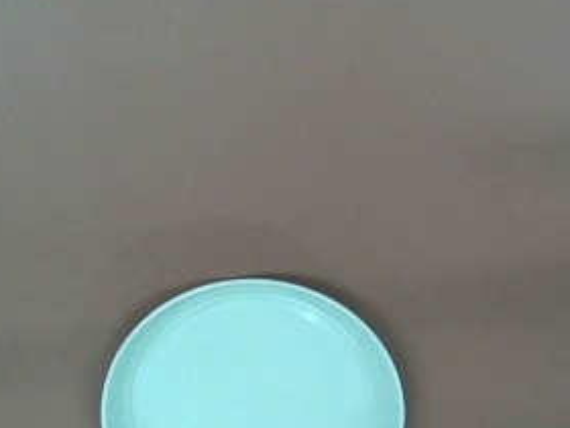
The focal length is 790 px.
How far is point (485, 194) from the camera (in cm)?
50.7
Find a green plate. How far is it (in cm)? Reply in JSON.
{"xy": [253, 410], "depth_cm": 53.7}
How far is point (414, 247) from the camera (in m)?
0.514
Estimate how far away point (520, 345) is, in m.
0.539
